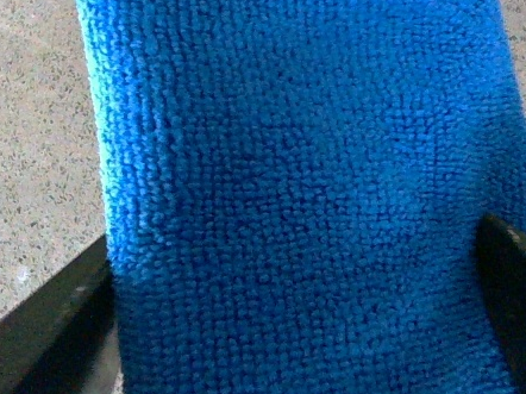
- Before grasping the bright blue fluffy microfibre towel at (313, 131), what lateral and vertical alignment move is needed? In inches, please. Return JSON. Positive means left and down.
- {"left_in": 0.0, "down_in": -1.1}
